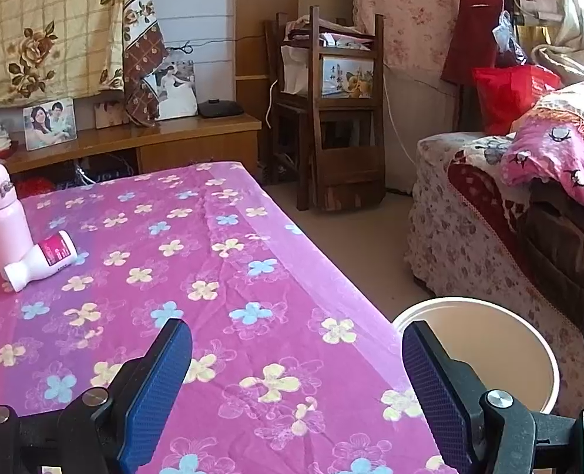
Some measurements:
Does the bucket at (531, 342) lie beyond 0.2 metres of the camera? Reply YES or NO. YES.
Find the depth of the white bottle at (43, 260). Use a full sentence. The photo places the white bottle at (43, 260) at a depth of 0.401 metres.
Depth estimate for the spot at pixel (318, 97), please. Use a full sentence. The estimated depth of the spot at pixel (318, 97) from the camera is 1.417 metres.
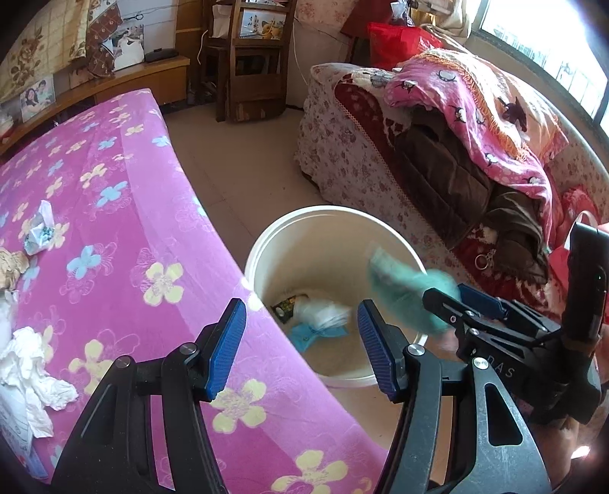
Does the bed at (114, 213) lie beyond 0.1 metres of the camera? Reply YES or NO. YES.
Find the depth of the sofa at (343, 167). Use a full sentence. The photo places the sofa at (343, 167) at a depth of 0.714 metres.
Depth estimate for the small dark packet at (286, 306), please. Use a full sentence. The estimated depth of the small dark packet at (286, 306) from the camera is 0.496 metres.
